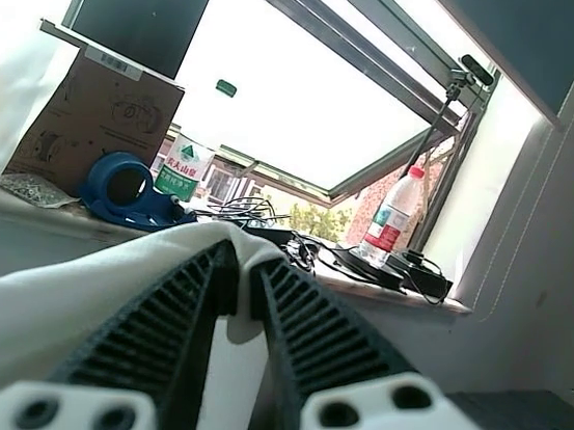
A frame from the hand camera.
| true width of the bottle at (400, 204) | 0.08 m |
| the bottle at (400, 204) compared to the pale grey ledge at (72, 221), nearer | the pale grey ledge |
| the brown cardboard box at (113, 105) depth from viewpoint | 0.63 m |
